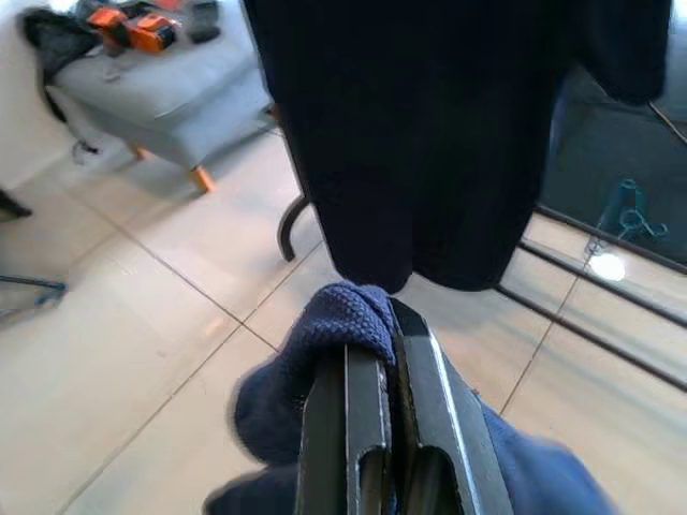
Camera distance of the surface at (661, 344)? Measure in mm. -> Depth: 764 millimetres.
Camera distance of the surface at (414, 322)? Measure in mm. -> Depth: 87 millimetres.
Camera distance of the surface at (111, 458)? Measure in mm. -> Depth: 830 millimetres.
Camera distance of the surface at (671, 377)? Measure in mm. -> Depth: 723 millimetres.
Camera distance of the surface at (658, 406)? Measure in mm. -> Depth: 705 millimetres.
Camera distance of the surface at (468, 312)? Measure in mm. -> Depth: 868 millimetres.
